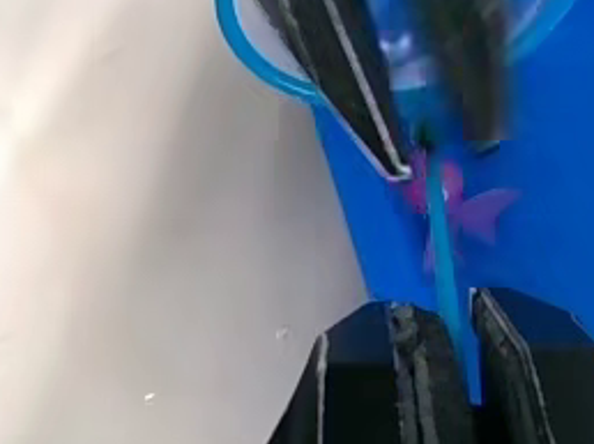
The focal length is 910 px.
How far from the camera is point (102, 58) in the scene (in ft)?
1.208

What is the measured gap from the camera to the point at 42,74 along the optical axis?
37.3 centimetres

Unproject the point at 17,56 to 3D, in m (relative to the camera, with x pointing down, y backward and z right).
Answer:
(-0.068, -0.383, -0.113)

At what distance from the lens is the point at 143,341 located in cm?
29.2

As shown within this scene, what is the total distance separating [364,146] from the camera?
123 mm

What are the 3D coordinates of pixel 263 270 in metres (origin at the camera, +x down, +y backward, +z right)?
(0.015, -0.292, -0.010)

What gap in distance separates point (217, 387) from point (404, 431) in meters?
0.212

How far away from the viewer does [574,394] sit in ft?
0.225

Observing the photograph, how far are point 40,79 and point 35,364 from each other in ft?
0.418

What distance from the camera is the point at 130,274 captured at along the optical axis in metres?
0.308

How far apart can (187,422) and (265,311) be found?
4.1 centimetres

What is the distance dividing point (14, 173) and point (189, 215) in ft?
0.255

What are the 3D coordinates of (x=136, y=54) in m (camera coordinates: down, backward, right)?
(-0.066, -0.364, -0.062)

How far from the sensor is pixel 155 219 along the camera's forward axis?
0.317 m

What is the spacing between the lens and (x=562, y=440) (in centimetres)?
6.4

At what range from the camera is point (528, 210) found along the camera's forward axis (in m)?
0.254

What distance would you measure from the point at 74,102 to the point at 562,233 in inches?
7.92
